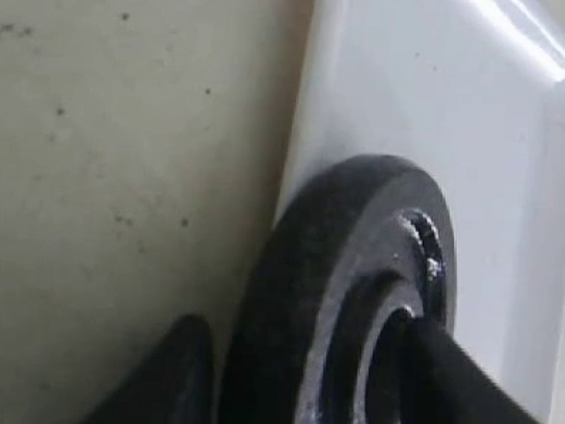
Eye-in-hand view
Q1. If the gripper were to line up with the white glossy rectangular tray located at (466, 107), would it shift left or right?
A1. right

Q2. Advance the TCP 6 in along its approach direction: would it remain short of the white glossy rectangular tray located at (466, 107)? Answer yes or no.
A2. no

Q3. How far is the black plate located at (323, 421) from where the fingertips are?
A3. 0.7 in

Q4. Based on the wrist camera, what up or down move of the end effector aligns it with the white glossy rectangular tray located at (466, 107)?
A4. up 0.5 in

